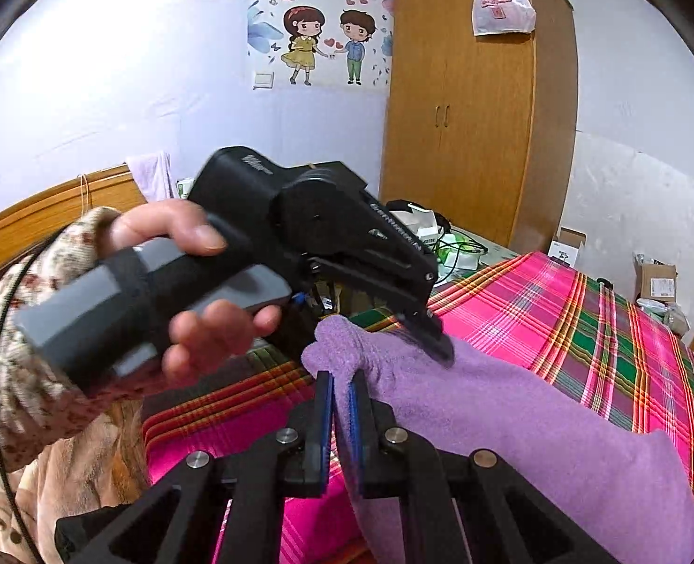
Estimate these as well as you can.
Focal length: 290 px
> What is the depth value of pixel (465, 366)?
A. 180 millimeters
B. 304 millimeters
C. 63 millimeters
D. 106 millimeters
A.
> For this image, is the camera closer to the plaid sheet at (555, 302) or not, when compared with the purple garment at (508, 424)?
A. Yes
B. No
B.
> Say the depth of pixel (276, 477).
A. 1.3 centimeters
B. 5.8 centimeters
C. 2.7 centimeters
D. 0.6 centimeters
B.
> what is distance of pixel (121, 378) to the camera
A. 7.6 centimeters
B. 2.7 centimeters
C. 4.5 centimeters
A.
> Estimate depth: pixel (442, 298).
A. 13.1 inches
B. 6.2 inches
A.
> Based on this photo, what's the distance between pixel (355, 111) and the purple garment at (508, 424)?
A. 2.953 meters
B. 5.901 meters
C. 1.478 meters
C.
